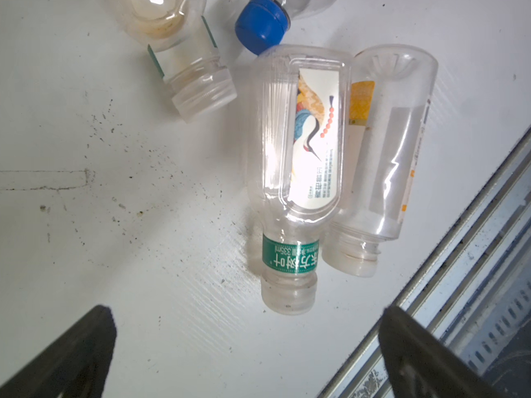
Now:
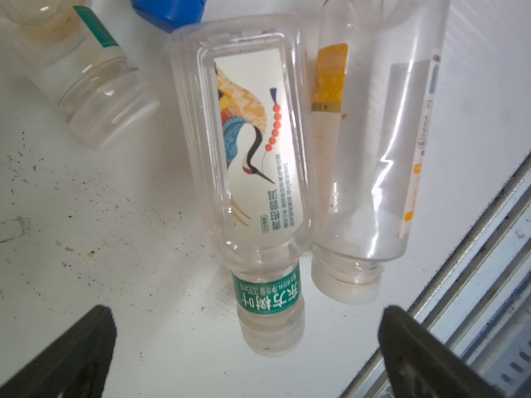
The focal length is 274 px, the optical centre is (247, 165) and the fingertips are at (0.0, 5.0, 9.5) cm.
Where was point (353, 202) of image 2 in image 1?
[368, 190]
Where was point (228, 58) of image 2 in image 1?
[307, 70]
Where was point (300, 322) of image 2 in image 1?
[314, 291]
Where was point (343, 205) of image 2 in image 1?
[361, 192]
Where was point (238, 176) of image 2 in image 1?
[299, 151]
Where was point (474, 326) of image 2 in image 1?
[436, 332]
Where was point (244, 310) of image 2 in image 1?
[273, 270]
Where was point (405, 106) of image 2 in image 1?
[408, 128]
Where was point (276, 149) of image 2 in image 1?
[327, 138]
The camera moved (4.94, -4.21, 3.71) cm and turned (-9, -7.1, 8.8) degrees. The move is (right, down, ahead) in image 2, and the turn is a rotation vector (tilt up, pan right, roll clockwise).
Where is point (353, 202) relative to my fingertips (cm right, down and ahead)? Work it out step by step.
Same point in image 1: (368, 190)
Lens distortion: small
With the camera's turn undone = (368, 190) rotated by (9, 7.1, -8.8) degrees = (411, 124)
Disparity in y = 124 - 202 = -78 px
Pixels from centre = 124 - 165 = -41 px
Depth = (focal length * move down - pixels from centre * move ahead) / disparity = (274 * (-4.21) - (-41) * 3.71) / (-78) = (-1153.54 - (-152.11)) / (-78) = -1001.43 / (-78) = 12.8 cm
Right of the camera = (x - centre x) * depth / focal length = (353 - 247) * 12.8 / 274 = 5.0 cm
Down from the camera = (y - centre y) * depth / focal length = (202 - 165) * 12.8 / 274 = 1.7 cm
Offset = (right, down, depth) - fingertips = (5.0, 1.7, 12.8) - (0.0, 5.0, 9.5) = (5.0, -3.3, 3.3) cm
Between the fingers? no
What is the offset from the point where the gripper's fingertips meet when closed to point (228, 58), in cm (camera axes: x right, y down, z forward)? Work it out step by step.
Same point in image 1: (307, 70)
Lens distortion: small
With the camera's turn undone = (307, 70) rotated by (9, 7.1, -8.8) degrees = (329, 2)
Disparity in x = 329 - 228 = 101 px
Pixels from centre = 329 - 247 = 82 px
Depth = (focal length * move right - pixels from centre * move ahead) / disparity = (274 * 4.94 - 82 * 3.71) / 101 = (1353.56 - 304.22) / 101 = 1049.34 / 101 = 10.4 cm
Right of the camera: about -0.7 cm
Down from the camera: about -3.8 cm
Offset = (right, down, depth) - fingertips = (-0.7, -3.8, 10.4) - (0.0, 5.0, 9.5) = (-0.7, -8.8, 0.9) cm
Between the fingers? no
